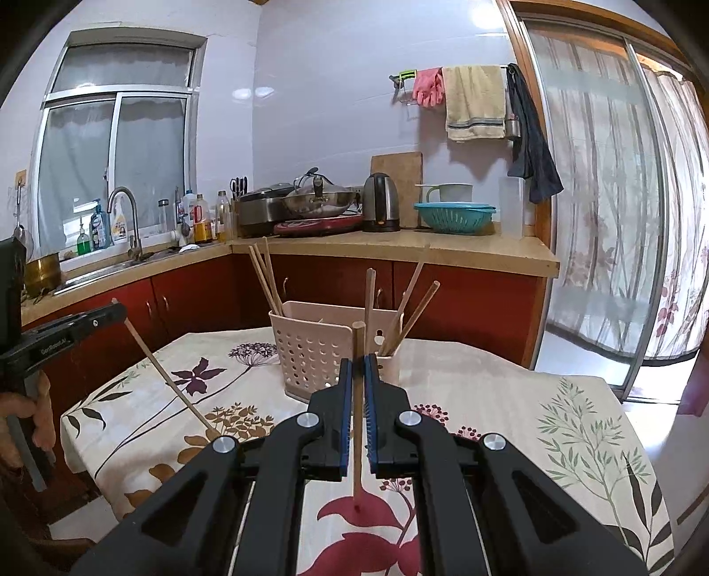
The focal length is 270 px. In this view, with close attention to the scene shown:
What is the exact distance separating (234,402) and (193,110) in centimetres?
179.9

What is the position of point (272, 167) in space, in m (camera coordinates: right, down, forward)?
(-0.544, -0.846, 1.540)

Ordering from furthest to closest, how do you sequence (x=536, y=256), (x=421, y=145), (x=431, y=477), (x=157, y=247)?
1. (x=157, y=247)
2. (x=421, y=145)
3. (x=536, y=256)
4. (x=431, y=477)

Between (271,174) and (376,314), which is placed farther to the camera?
(271,174)

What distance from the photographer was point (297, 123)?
134.7 centimetres

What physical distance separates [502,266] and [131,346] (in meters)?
1.133

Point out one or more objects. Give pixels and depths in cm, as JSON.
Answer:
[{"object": "pink utensil basket", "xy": [319, 350], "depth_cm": 35.6}, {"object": "desk", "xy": [554, 426], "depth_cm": 28.8}]

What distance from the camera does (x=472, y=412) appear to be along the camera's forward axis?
355mm

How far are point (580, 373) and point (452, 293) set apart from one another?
1140 millimetres

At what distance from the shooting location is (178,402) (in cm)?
38.0

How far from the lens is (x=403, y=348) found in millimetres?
575

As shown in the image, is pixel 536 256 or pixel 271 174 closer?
pixel 536 256

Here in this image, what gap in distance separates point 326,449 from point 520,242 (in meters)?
0.860

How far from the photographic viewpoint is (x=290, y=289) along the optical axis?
3.024 ft

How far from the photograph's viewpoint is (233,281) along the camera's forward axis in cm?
107.7

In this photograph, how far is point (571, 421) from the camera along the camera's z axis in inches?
11.21

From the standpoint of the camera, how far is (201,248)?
950 millimetres

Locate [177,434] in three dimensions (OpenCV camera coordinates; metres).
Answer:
(-0.273, 0.206, 0.307)
